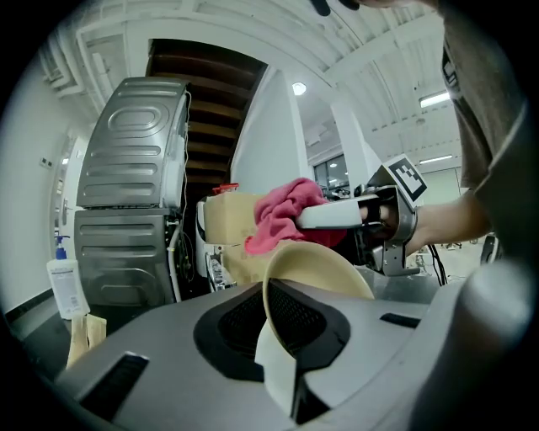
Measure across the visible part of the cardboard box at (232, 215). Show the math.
Real size ≈ 16.4 cm
Edge pixels: (231, 244), (234, 192)
Size in pixels = √((234 − 231)² + (244 − 192)²) = 52 px
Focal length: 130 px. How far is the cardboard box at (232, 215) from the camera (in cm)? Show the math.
Depth = focal length × real size / size in pixels = 130 × 16.4 / 52 = 41.0 cm
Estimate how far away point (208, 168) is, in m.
1.747
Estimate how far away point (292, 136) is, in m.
0.898
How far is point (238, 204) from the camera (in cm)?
39.6
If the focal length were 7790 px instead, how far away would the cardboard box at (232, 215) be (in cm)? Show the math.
Depth = focal length × real size / size in pixels = 7790 × 16.4 / 52 = 2456.8 cm
